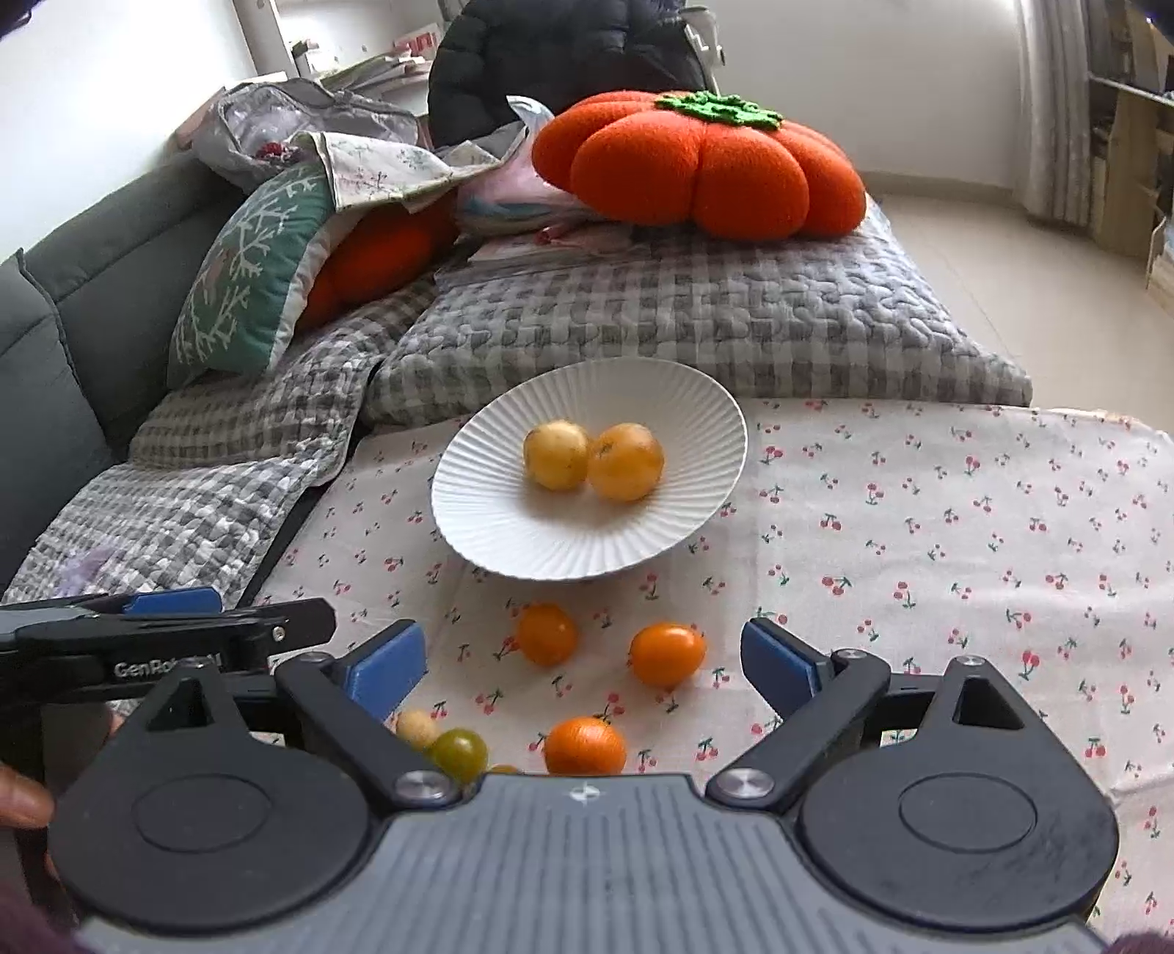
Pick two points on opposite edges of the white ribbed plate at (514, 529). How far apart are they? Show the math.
Actual size: about 20.9 cm
Edges: (436, 524), (743, 415)
Size in pixels = sqrt((743 - 436)^2 + (524 - 415)^2) = 326 px
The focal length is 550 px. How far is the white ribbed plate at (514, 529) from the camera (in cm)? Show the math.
Distance from the camera = focal length * actual size / size in pixels = 550 * 20.9 / 326 = 35.3 cm
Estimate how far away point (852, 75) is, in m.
1.451
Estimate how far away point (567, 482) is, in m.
0.370
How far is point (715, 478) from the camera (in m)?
0.317
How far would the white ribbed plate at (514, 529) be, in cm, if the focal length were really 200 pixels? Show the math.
Distance from the camera = focal length * actual size / size in pixels = 200 * 20.9 / 326 = 12.8 cm
